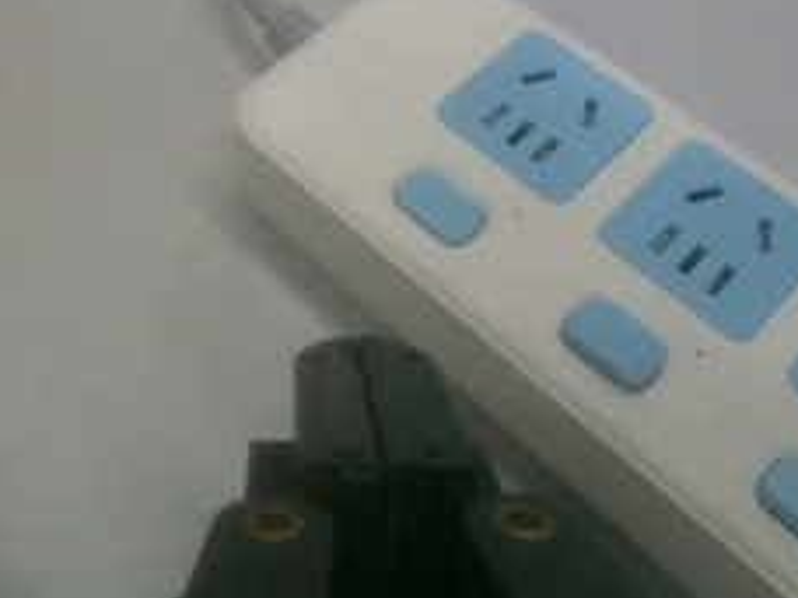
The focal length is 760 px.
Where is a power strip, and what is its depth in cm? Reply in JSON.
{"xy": [771, 400], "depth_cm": 13.3}
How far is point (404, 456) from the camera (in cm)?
8.3
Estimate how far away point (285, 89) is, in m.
0.16
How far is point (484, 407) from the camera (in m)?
0.16
